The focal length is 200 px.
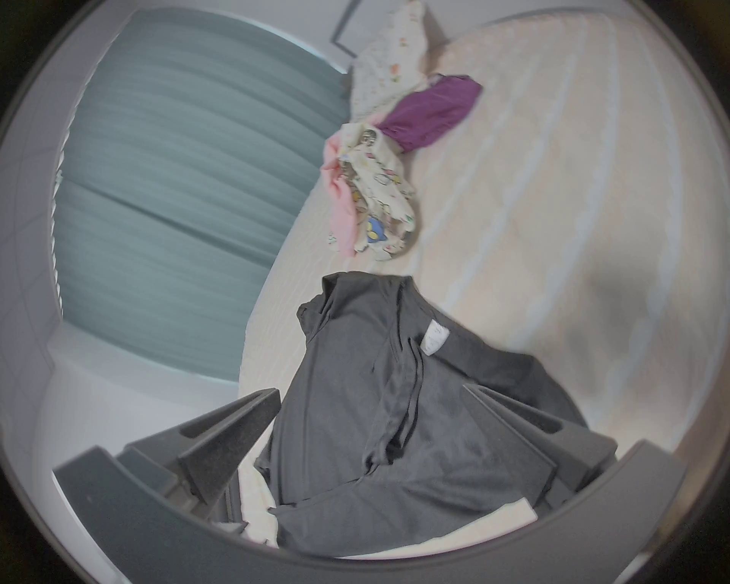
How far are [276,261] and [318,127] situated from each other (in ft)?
3.439

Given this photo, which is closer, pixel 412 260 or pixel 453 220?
pixel 453 220

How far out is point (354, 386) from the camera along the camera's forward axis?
9.47 inches

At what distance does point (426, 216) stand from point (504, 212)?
104 millimetres

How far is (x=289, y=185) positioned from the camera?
52.16 inches

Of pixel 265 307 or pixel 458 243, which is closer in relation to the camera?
pixel 458 243

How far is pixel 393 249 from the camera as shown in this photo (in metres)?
0.247

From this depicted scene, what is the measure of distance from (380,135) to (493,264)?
269mm

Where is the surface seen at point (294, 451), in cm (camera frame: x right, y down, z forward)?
(-13.7, 31.1, 30.8)

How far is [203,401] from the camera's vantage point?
1695 mm

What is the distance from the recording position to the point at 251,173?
117.3 cm

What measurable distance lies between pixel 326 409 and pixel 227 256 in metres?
1.625

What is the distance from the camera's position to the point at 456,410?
0.461ft

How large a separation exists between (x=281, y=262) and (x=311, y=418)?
89.0 centimetres

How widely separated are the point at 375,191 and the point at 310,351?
302mm

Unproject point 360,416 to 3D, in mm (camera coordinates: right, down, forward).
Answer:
(-5, 151, 217)

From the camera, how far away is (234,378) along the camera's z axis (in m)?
2.107

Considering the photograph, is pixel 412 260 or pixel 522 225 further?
pixel 412 260

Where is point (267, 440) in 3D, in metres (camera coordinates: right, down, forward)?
(-0.272, 0.412, 0.437)

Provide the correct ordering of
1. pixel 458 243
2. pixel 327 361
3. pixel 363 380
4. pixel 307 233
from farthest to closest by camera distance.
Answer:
1. pixel 307 233
2. pixel 327 361
3. pixel 363 380
4. pixel 458 243

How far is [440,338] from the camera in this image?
178 mm

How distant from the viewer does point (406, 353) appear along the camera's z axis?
0.652ft

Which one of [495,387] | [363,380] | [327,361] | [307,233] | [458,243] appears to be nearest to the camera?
[495,387]
